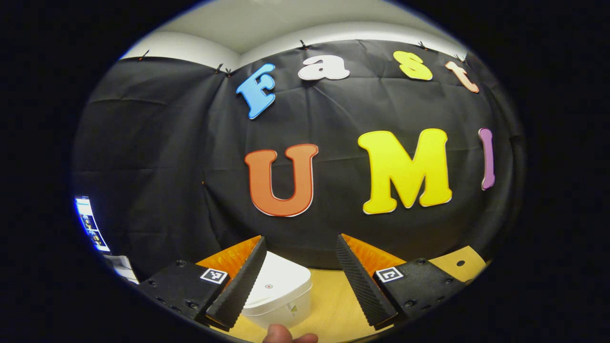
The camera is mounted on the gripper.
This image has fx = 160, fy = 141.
the surface at (188, 185) range from camera (millimetres) = 579
more distant of the surface at (333, 136) / the surface at (220, 192) = surface at (220, 192)
proximity winner the surface at (334, 255) vs the surface at (232, 144) = surface at (334, 255)
